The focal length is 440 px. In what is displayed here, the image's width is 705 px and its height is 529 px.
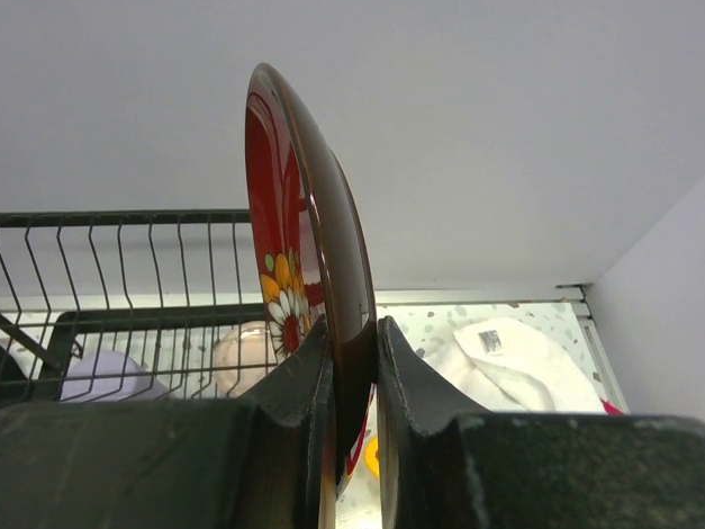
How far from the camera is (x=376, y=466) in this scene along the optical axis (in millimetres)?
457

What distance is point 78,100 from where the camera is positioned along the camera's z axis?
1.221 feet

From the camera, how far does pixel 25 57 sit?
13.42 inches

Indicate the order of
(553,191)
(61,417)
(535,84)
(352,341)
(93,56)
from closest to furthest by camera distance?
(61,417), (352,341), (93,56), (535,84), (553,191)

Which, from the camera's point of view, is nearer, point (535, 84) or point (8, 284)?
point (535, 84)

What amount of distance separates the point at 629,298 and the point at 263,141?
2.075 ft

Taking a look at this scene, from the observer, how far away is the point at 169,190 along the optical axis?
464 millimetres

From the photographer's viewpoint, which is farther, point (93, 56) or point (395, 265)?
point (395, 265)

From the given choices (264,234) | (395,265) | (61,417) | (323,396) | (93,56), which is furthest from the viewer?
(395,265)

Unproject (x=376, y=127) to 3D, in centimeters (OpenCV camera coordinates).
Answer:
(2.3, -13.0, 42.3)

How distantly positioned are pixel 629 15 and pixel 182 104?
37.6 centimetres

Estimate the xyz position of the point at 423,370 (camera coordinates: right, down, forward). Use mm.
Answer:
(16, 23, 96)

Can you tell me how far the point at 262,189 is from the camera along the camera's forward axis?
0.715ft

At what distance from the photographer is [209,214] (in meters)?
0.384

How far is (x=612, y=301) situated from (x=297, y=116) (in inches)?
27.18

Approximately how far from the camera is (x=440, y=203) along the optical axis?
0.520 metres

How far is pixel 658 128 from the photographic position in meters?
0.455

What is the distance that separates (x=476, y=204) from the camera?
0.528 meters

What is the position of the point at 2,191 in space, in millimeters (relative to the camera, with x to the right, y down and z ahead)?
(-348, -72, 444)

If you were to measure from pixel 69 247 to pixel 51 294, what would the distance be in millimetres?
112

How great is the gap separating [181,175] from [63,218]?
112mm

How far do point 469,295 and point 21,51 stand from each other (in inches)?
22.89
